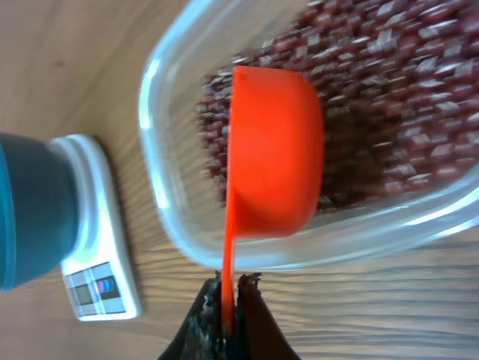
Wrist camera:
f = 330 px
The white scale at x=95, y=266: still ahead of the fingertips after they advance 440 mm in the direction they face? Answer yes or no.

no

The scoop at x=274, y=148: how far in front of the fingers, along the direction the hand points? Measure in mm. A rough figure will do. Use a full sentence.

Along the gripper's pointing direction, the scoop lies ahead of the fingertips by 14 mm.

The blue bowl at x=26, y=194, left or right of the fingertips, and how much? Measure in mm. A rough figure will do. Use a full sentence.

Compared with the fingertips, the blue bowl sits off to the side by 188 mm to the left.

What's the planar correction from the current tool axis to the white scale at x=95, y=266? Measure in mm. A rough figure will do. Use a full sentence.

Aligning the claw with the white scale at x=95, y=266 in the gripper frame takes 159 mm to the left and 165 mm down.

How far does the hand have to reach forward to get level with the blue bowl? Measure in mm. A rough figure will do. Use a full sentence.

Projected onto the approach axis, the distance from the fingertips to the blue bowl comes to 180 mm.

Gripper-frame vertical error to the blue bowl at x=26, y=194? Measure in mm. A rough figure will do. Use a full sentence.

The up/down move of the end effector in its own frame that lines it up with the blue bowl at x=26, y=194 is 60 mm down.

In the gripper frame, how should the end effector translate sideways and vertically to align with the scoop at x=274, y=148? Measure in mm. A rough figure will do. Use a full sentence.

The alignment correction needed for the scoop at x=274, y=148 in the gripper's frame is 10 mm to the right and 41 mm up.

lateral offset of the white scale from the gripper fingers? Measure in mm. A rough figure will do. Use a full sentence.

Centering the tool tip on the white scale calls for a sideways translation of 159 mm to the left.

